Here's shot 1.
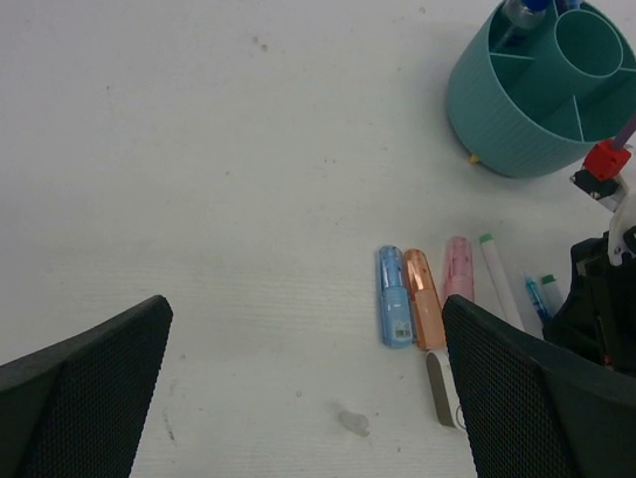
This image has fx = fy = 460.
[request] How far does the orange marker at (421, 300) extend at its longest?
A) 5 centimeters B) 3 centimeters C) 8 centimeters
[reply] C
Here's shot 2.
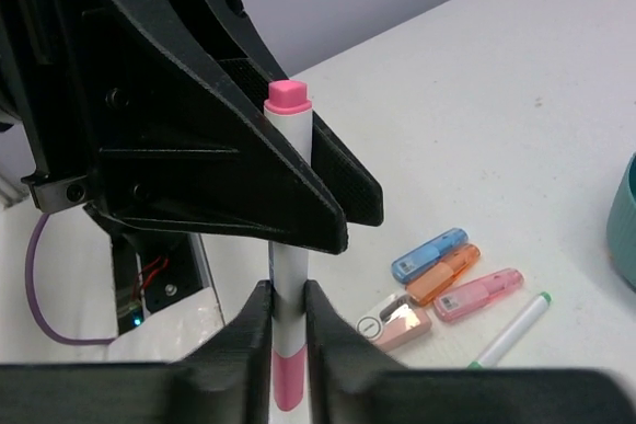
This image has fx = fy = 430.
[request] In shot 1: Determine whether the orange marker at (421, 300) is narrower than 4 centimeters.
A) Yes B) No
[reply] A
